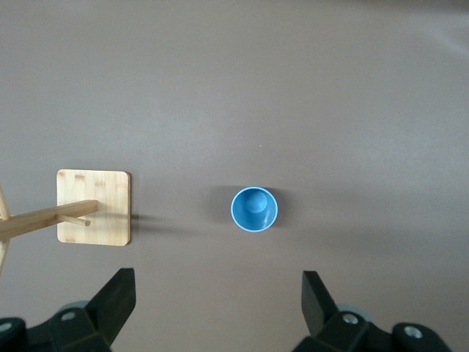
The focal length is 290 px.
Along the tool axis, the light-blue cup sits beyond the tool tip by 41.7 centimetres.
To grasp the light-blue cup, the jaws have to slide right.
